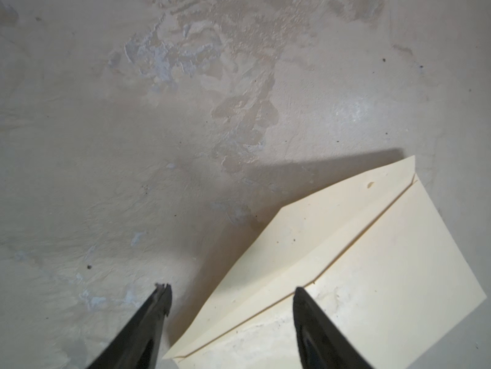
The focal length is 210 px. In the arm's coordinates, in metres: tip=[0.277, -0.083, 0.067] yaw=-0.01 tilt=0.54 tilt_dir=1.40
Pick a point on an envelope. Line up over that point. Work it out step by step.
Envelope: at (360, 242)
Spot straight below the gripper: (224, 258)
Gap right in the picture ≈ 0.104 m
Gap up in the picture ≈ 0.008 m
Picture right, in the arm's axes = (cos(yaw), sin(yaw)) = (cos(-0.01), sin(-0.01)) = (1.000, -0.010)
Picture up, in the arm's axes = (-sin(yaw), cos(yaw)) = (0.010, 1.000)
Move = gap right · picture right + gap up · picture up = 0.104 · (1.000, -0.010) + 0.008 · (0.010, 1.000) = (0.104, 0.007) m
New position = tip + move = (0.277, -0.083) + (0.104, 0.007) = (0.381, -0.076) m
Length of the move = √(0.104² + 0.007²) = 0.104 m
Lined up to begin with (within 0.02 m)? 0.104 ≥ 0.02, so no
